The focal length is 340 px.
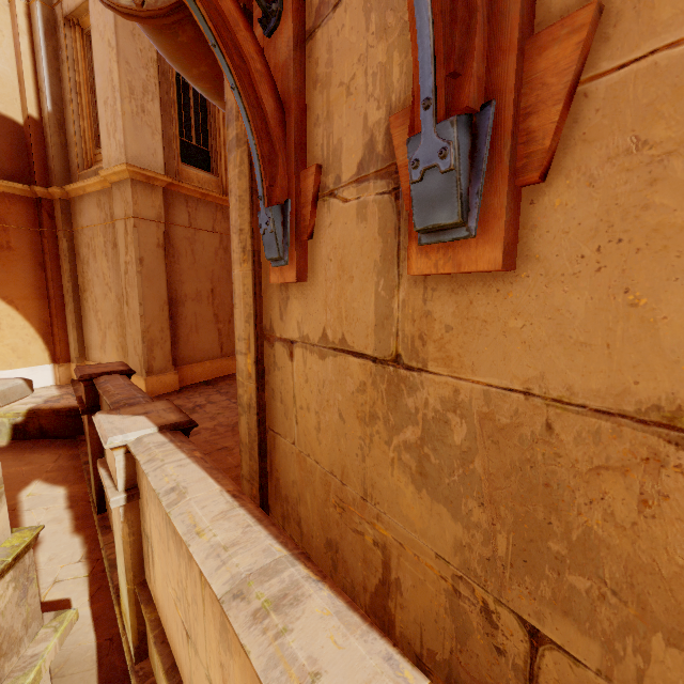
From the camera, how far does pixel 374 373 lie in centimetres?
134

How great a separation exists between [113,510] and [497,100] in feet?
11.5

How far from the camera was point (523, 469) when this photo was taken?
2.91 ft

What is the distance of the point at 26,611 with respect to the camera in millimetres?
2752

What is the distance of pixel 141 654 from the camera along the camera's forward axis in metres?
2.62

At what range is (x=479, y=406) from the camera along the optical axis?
977 millimetres

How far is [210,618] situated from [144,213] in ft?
24.6

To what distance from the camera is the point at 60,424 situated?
676 centimetres

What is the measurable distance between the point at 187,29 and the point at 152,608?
3.81m

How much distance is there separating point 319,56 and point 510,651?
223cm

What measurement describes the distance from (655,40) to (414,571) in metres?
1.55

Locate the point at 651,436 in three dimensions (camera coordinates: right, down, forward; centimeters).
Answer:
(61, 19, 67)

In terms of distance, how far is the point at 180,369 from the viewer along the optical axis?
7996 millimetres

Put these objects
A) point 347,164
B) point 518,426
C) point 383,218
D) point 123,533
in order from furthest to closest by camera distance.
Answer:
point 123,533, point 347,164, point 383,218, point 518,426

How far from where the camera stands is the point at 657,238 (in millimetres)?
643

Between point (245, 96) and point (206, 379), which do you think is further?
point (206, 379)

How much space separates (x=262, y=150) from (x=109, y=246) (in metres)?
7.79

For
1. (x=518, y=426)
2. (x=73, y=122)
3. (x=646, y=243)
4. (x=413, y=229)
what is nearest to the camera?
(x=646, y=243)

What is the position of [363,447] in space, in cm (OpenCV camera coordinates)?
(9, 44, 143)

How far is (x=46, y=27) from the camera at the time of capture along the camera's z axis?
7555 millimetres

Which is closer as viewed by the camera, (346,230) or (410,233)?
(410,233)

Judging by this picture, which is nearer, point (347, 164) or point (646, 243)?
point (646, 243)

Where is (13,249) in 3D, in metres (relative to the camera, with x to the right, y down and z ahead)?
(-7.44, -2.09, 7.74)
